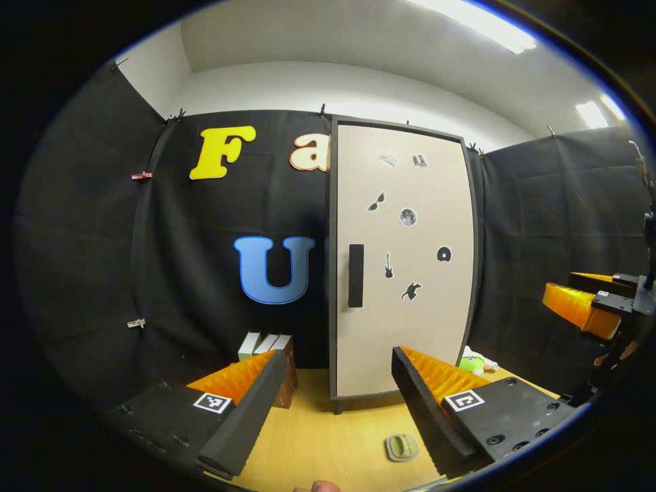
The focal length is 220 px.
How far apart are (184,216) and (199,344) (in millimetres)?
638

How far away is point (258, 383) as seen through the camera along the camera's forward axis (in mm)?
97

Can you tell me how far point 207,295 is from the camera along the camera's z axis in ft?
2.580

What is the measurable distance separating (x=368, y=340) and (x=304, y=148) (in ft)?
2.977

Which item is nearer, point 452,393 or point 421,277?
point 452,393

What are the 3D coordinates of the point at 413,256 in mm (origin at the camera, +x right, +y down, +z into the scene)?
(195, 28, 474)

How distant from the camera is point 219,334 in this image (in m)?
0.792

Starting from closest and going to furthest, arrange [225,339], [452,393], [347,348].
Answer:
1. [452,393]
2. [347,348]
3. [225,339]

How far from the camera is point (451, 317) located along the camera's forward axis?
470mm

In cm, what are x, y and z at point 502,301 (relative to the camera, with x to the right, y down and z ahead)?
(98.6, 35.4, 90.7)

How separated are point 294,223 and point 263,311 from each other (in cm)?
44.7

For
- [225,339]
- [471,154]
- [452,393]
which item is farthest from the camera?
[471,154]

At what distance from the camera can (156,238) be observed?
28.27 inches

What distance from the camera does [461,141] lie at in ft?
1.605

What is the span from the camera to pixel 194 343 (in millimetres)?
749

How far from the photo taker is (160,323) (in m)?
0.688

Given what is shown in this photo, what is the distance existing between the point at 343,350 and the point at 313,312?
44.7 centimetres

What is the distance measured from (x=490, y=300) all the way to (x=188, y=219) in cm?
160.0

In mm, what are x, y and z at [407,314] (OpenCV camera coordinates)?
(188, 186, 470)

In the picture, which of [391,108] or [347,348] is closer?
[347,348]

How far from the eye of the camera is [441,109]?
1.066m

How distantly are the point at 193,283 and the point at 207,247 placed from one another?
0.596 ft

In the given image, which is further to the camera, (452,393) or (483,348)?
(483,348)
